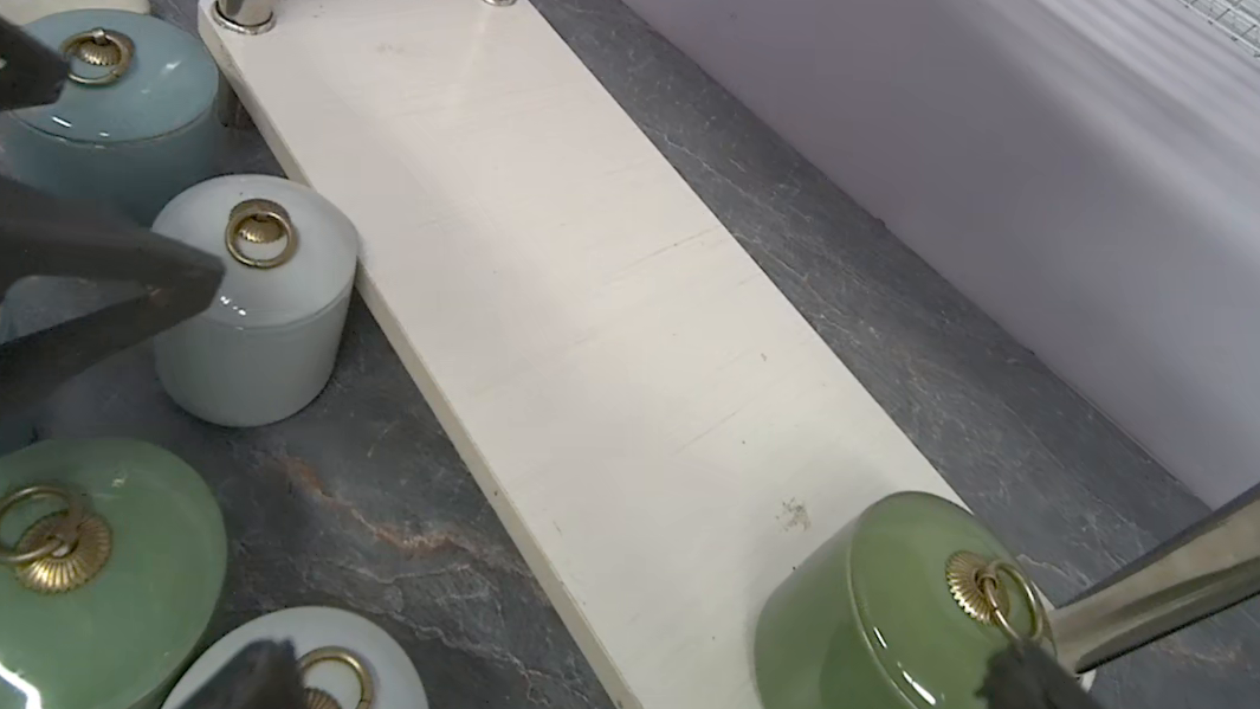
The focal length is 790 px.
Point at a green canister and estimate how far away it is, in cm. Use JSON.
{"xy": [882, 627], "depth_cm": 24.6}
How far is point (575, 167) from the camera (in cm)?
44.8
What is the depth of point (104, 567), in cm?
21.8
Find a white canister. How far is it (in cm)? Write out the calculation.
Position in the image: (243, 361)
Edges: (255, 175), (257, 424)
Size in pixels = √((257 - 255)² + (424 - 175)²) = 249 px
True size ≈ 9.9 cm
Depth = focal length × true size / size in pixels = 790 × 9.9 / 249 = 31.4 cm
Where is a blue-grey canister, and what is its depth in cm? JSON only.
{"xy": [117, 144], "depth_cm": 30.8}
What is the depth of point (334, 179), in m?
0.37
